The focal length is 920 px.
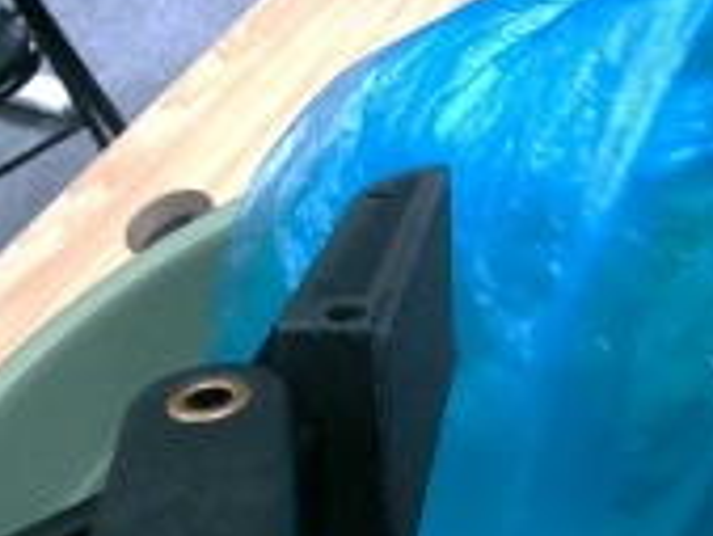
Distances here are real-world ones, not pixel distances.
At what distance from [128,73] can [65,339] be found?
5.560 ft

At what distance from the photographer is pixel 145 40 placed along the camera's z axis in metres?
1.884

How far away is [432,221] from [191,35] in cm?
183.2

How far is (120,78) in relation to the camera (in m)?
1.814

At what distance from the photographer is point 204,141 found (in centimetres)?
57.3

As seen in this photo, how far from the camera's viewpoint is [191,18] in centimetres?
188.6

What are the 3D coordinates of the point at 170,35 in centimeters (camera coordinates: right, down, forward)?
(-34.8, -45.3, 186.7)

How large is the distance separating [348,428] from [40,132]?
1.761m

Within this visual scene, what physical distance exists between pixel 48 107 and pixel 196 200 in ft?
4.192

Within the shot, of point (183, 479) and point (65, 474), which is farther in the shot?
point (65, 474)

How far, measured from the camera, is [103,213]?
556mm

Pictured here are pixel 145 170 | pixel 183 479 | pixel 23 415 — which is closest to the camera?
pixel 183 479

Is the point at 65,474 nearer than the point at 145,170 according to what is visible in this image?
Yes

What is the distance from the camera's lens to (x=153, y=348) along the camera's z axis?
0.210 meters

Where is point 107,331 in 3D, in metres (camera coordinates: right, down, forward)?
(-0.049, 0.013, 0.203)

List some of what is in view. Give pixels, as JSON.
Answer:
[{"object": "bag", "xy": [651, 154]}]

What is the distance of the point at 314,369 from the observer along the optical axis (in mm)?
76

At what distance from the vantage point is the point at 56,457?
7.97 inches
